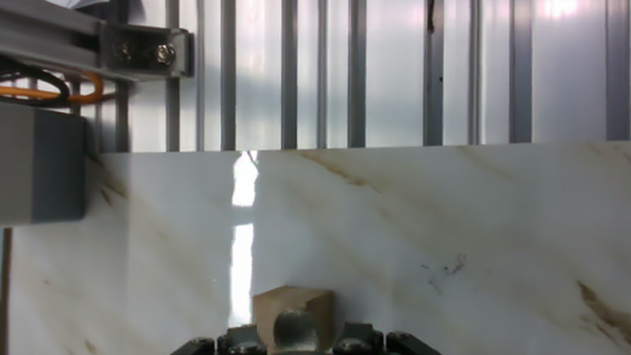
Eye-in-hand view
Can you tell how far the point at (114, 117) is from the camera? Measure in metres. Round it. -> Approximately 0.35 metres.
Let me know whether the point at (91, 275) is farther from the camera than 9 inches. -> Yes.
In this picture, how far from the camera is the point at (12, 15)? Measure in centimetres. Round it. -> I'd estimate 26 centimetres.
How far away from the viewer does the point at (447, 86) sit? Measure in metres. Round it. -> Maybe 0.27 metres.
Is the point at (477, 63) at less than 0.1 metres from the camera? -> No.
